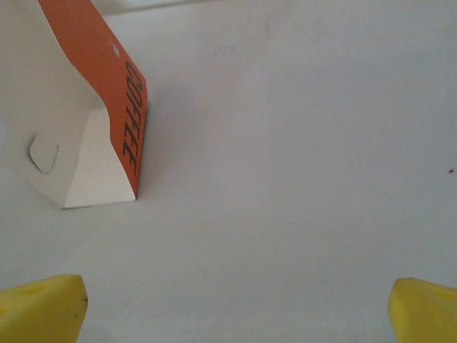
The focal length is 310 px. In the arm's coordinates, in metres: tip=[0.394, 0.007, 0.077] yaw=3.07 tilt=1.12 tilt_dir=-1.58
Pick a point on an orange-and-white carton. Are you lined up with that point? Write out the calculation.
Orange-and-white carton: pixel (86, 111)
Spot straight below the gripper: (252, 335)
Error right in the picture ≈ -0.136 m
Error up in the picture ≈ 0.173 m
Picture right, in the arm's axes = (cos(yaw), sin(yaw)) = (cos(3.07), sin(3.07)) = (-0.997, 0.072)
Picture up, in the arm's axes = (-sin(yaw), cos(yaw)) = (-0.072, -0.997)
Move = error right × picture right + error up × picture up = -0.136 × (-0.997, 0.072) + 0.173 × (-0.072, -0.997) = (0.123, -0.182) m
Target = tip + move = (0.394, 0.007) + (0.123, -0.182) = (0.517, -0.175) m
Length of the move = √(0.123² + (-0.182)²) = 0.220 m
Lined up (within 0.02 m)? 0.220 ≥ 0.02, so no
